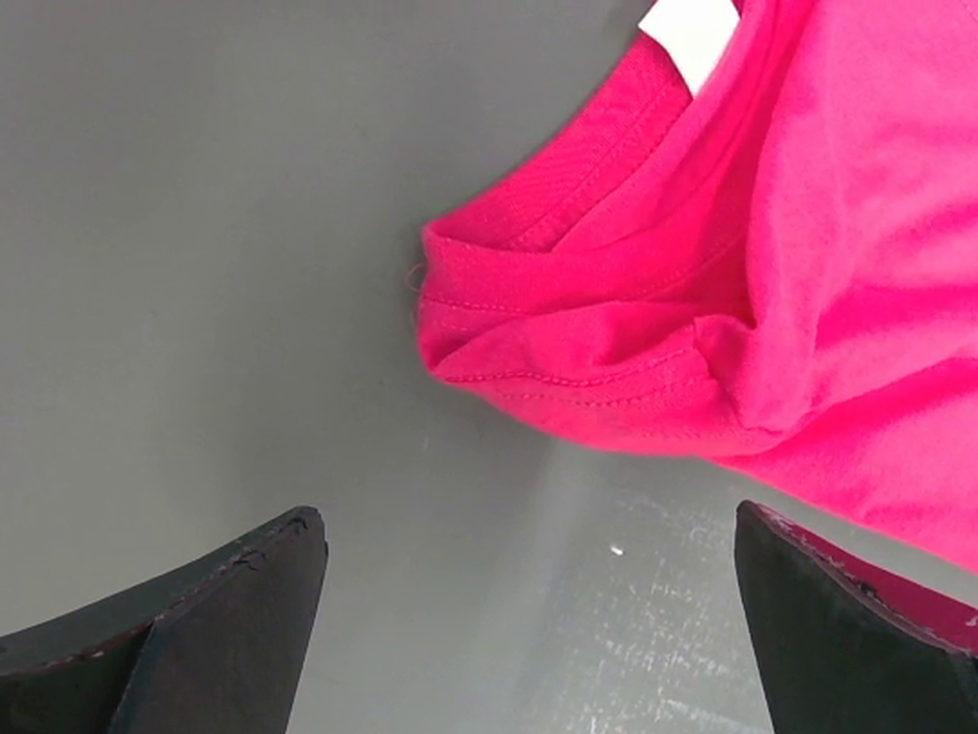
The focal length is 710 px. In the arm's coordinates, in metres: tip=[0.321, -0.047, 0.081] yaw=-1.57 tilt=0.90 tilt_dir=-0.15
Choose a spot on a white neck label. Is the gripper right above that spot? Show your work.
White neck label: at (695, 29)
Where the gripper would land: (487, 498)
Error right in the image ≈ 0.057 m
Error up in the image ≈ 0.135 m
Image right, in the arm's axes = (cos(yaw), sin(yaw)) = (cos(-1.57), sin(-1.57)) = (0.001, -1.000)
Image up, in the arm's axes = (-sin(yaw), cos(yaw)) = (1.000, 0.001)
Move = error right · image right + error up · image up = 0.057 · (0.001, -1.000) + 0.135 · (1.000, 0.001) = (0.135, -0.057) m
Goal = tip + move = (0.321, -0.047) + (0.135, -0.057) = (0.456, -0.104) m
Distance to move = √(0.135² + (-0.057)²) = 0.147 m
Lined up (within 0.02 m)? 0.147 ≥ 0.02, so no
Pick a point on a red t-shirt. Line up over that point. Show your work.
Red t-shirt: at (803, 276)
Where the gripper would land: (487, 498)
Error right in the image ≈ 0.081 m
Error up in the image ≈ 0.061 m
Image right, in the arm's axes = (cos(yaw), sin(yaw)) = (cos(-1.57), sin(-1.57)) = (0.001, -1.000)
Image up, in the arm's axes = (-sin(yaw), cos(yaw)) = (1.000, 0.001)
Move = error right · image right + error up · image up = 0.081 · (0.001, -1.000) + 0.061 · (1.000, 0.001) = (0.061, -0.081) m
Goal = tip + move = (0.321, -0.047) + (0.061, -0.081) = (0.382, -0.128) m
Distance to move = √(0.061² + (-0.081)²) = 0.101 m
Lined up already (within 0.02 m)? 0.101 ≥ 0.02, so no
